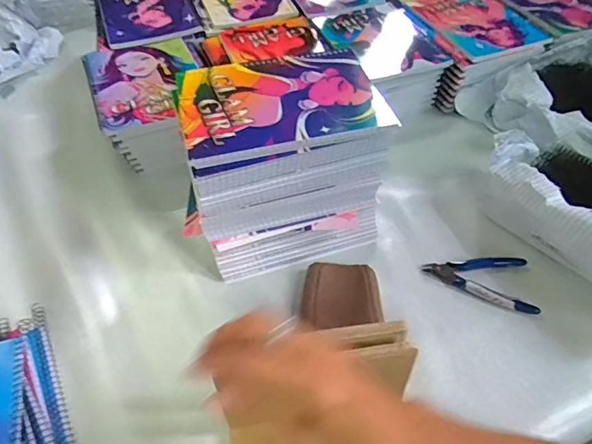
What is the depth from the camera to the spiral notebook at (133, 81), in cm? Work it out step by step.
Opposite edges: (90, 93), (199, 64)
Physical size across the line of sight ≈ 15.8 cm
Size in pixels = √((199 − 90)² + (93 − 64)²) = 113 px
Focal length ≈ 450 px
Distance from the camera = focal length × physical size / size in pixels = 450 × 15.8 / 113 = 62.9 cm
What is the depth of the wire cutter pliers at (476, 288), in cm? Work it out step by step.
Opposite edges: (420, 268), (540, 312)
Physical size across the line of sight ≈ 14.6 cm
Size in pixels = √((540 − 420)² + (312 − 268)²) = 128 px
Distance from the camera = focal length × physical size / size in pixels = 450 × 14.6 / 128 = 51.3 cm
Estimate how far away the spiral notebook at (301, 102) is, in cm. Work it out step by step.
Opposite edges: (182, 138), (385, 100)
Physical size across the line of sight ≈ 20.9 cm
Size in pixels = √((385 − 182)² + (138 − 100)²) = 207 px
Distance from the camera = focal length × physical size / size in pixels = 450 × 20.9 / 207 = 45.4 cm
